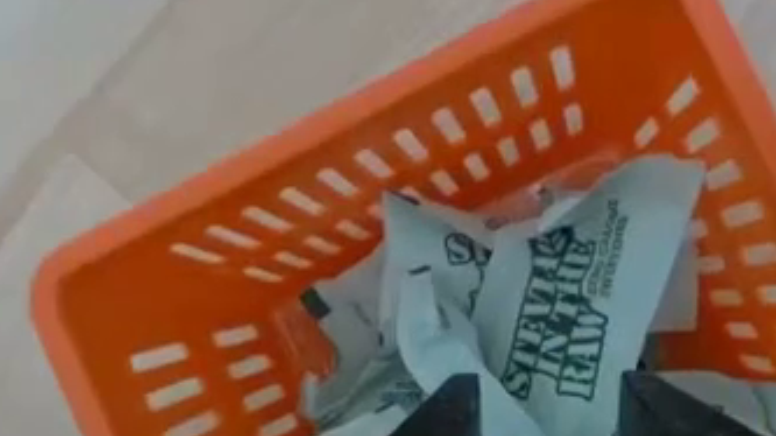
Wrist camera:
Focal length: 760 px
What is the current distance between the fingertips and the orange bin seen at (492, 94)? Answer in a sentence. From the fingertips, the distance to the orange bin seen at (492, 94) comes to 50 mm.
